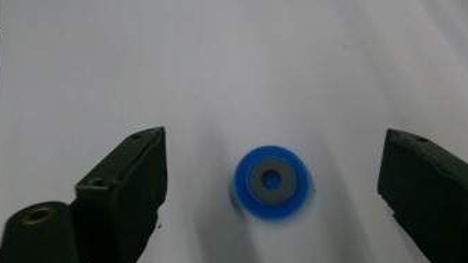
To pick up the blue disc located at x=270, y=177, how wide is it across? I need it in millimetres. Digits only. 29
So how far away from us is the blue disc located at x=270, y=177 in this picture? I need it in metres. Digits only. 0.119
